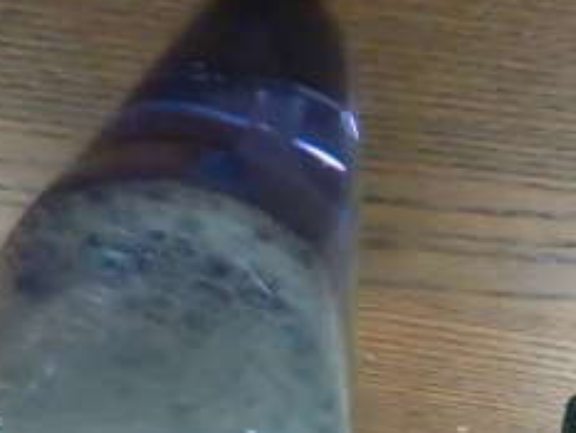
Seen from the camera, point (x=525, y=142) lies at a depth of 172 mm.
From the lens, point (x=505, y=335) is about 194 mm away.
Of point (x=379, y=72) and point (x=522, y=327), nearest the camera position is point (x=379, y=72).
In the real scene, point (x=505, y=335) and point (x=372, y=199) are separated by 48 mm, point to point.
